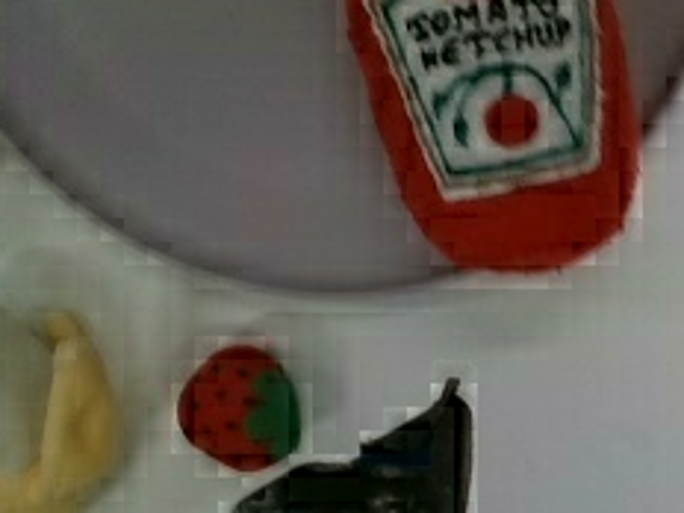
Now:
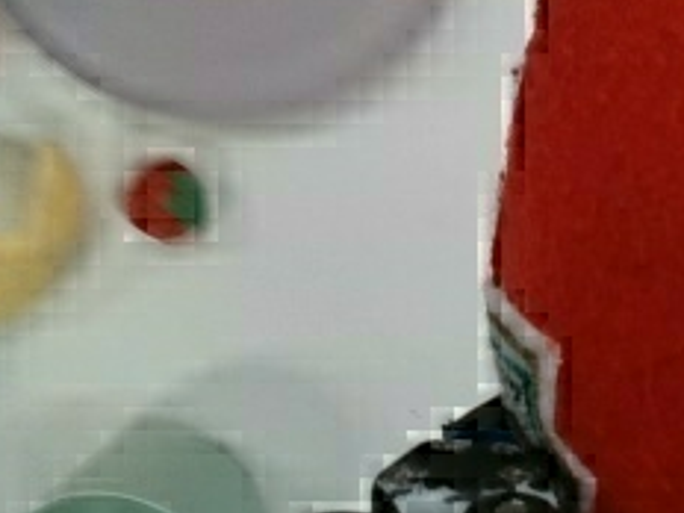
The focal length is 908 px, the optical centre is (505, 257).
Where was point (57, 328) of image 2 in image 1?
out of view
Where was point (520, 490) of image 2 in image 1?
on the gripper
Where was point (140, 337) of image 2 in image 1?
out of view
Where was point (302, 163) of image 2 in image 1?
out of view
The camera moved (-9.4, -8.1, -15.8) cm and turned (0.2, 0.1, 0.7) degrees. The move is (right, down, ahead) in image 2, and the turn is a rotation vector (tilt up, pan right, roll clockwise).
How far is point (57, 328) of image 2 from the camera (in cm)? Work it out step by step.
In image 1: out of view, so can't triangulate
Depth ≈ 45.5 cm
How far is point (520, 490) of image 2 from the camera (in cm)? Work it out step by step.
In image 1: it moves with the camera, so can't triangulate
Depth ≈ 11.6 cm
